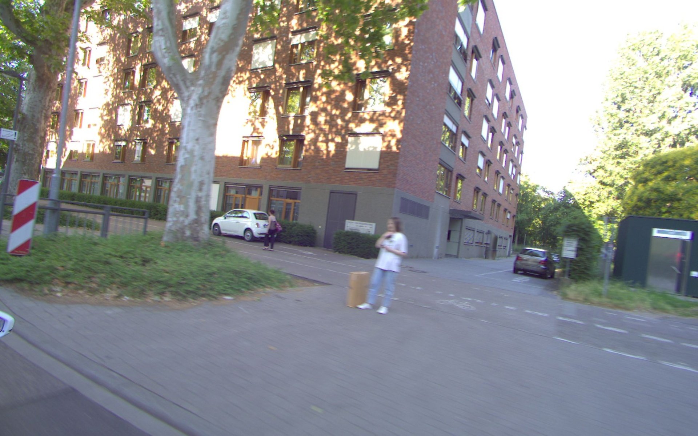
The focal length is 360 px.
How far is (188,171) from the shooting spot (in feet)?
24.1

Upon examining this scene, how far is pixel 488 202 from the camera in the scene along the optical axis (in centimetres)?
3623

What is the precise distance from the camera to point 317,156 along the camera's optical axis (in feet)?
65.7

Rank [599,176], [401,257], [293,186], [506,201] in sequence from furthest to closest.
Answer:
[599,176] → [506,201] → [293,186] → [401,257]

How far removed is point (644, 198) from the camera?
29851 mm

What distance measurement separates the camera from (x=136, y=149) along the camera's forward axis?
30425mm

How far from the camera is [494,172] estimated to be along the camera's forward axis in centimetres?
3734

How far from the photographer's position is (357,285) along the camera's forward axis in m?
6.41

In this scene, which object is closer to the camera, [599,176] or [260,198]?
[260,198]

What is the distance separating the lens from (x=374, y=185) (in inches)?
710

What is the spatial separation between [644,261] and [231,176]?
2217 centimetres

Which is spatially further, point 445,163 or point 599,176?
point 599,176

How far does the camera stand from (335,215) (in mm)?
19133

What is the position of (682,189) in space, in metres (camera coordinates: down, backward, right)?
(-2.80, -27.31, 25.31)

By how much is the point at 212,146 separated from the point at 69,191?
38721 millimetres

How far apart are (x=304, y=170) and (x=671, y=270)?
55.9ft

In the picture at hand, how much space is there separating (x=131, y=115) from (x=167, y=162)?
23.2 ft

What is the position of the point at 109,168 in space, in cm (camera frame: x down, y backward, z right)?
(-516, -3222, -2168)

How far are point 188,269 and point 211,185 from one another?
8.68ft

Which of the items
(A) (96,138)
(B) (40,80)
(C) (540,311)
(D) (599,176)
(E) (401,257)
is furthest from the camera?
(D) (599,176)

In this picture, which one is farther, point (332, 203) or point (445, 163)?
point (445, 163)

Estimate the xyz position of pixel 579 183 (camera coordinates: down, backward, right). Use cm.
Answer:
(-779, -6585, 4203)

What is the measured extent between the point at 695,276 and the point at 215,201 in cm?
2498
